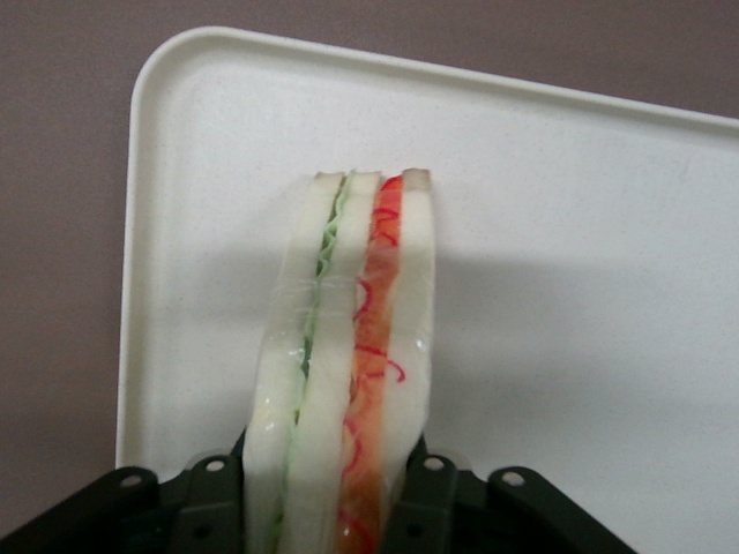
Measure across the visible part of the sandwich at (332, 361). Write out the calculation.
Physical size ≈ 4.8 cm
Opposite edges: (260, 349), (430, 378)
Size in the image = √((430 − 260)² + (378 − 349)²) = 172 px
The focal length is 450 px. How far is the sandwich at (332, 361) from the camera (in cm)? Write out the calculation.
Distance = focal length × physical size ÷ size in the image = 450 × 4.8 ÷ 172 = 12.6 cm
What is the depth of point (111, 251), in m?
0.193
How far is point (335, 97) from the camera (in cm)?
18.2
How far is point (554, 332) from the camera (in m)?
0.208
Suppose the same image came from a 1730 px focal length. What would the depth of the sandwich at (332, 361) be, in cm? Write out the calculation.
Distance = focal length × physical size ÷ size in the image = 1730 × 4.8 ÷ 172 = 48.3 cm
